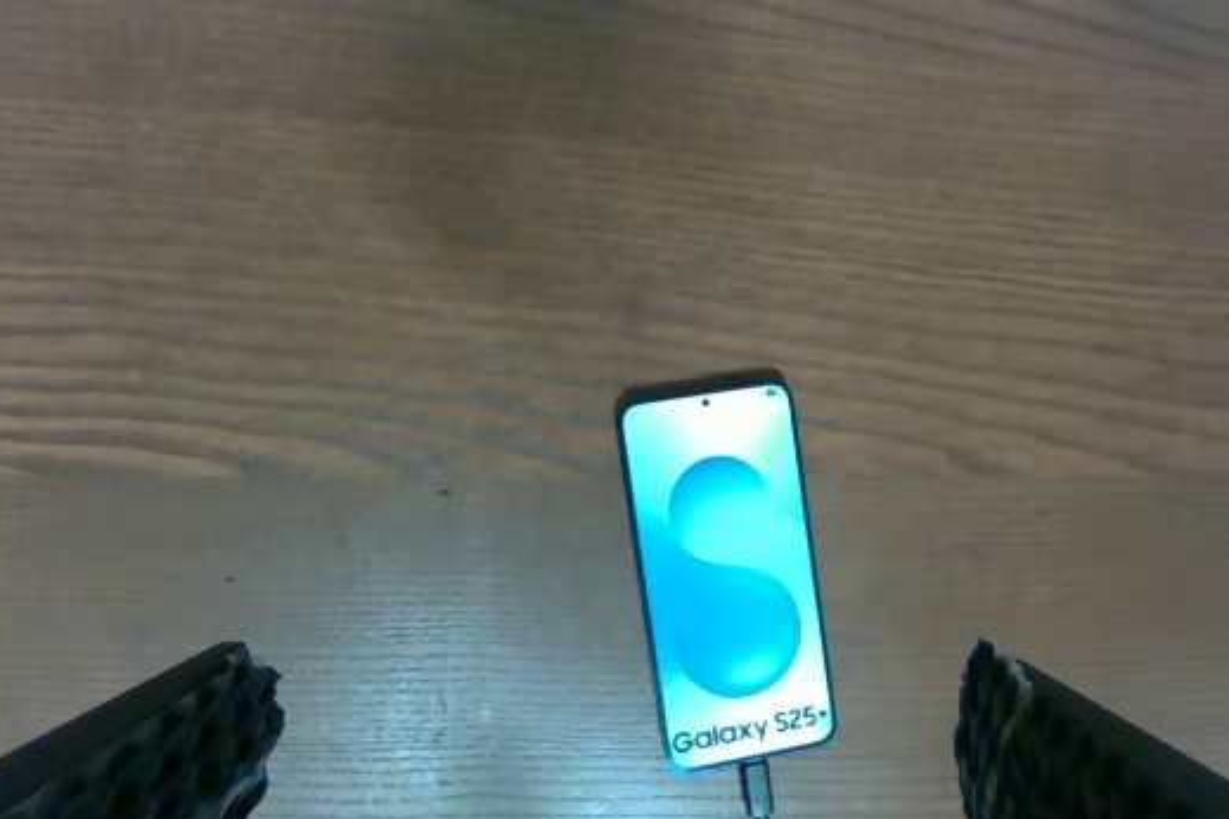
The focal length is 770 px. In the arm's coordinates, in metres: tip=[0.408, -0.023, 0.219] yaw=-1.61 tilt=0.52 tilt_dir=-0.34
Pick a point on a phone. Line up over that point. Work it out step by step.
Phone: pixel (721, 524)
Where the gripper would land: (530, 526)
Error right in the image ≈ 0.078 m
Error up in the image ≈ 0.001 m
Image right, in the arm's axes = (cos(yaw), sin(yaw)) = (cos(-1.61), sin(-1.61)) = (-0.039, -0.999)
Image up, in the arm's axes = (-sin(yaw), cos(yaw)) = (0.999, -0.039)
Move = error right × image right + error up × image up = 0.078 × (-0.039, -0.999) + 0.001 × (0.999, -0.039) = (-0.002, -0.078) m
Target = tip + move = (0.408, -0.023) + (-0.002, -0.078) = (0.406, -0.101) m
Distance to move = √((-0.002)² + (-0.078)²) = 0.078 m
Lined up to begin with (within 0.02 m)? 0.078 ≥ 0.02, so no
